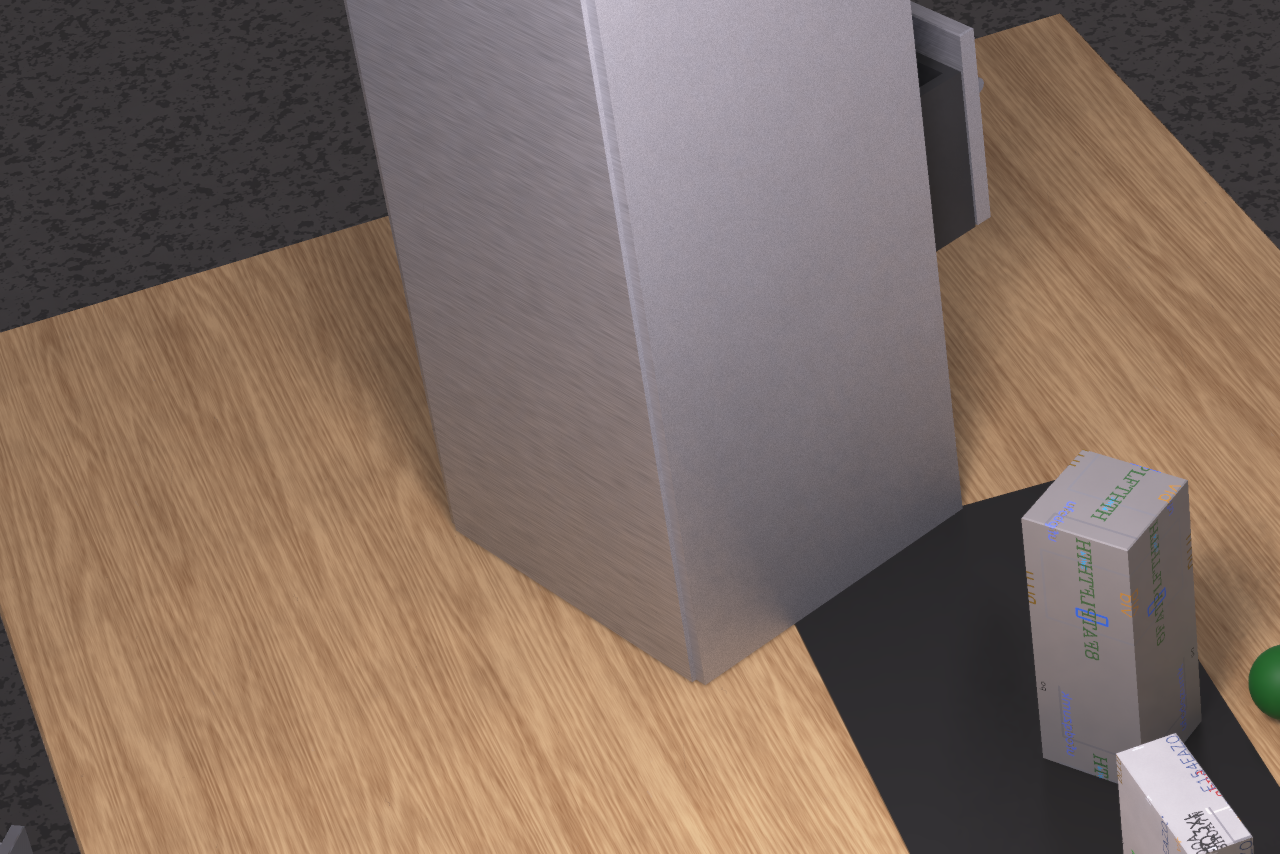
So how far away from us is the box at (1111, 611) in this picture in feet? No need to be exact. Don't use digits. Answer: Seven feet.
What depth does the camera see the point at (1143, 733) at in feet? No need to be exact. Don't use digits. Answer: Seven feet.
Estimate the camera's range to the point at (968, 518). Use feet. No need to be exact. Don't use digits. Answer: Eight feet.
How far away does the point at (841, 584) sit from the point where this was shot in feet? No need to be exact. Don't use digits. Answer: Eight feet.
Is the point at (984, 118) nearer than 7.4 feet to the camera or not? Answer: No.
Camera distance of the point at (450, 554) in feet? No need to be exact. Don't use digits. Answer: Eight feet.
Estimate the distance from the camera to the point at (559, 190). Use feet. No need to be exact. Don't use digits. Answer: Seven feet.
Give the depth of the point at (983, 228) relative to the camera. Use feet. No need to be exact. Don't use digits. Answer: Nine feet.
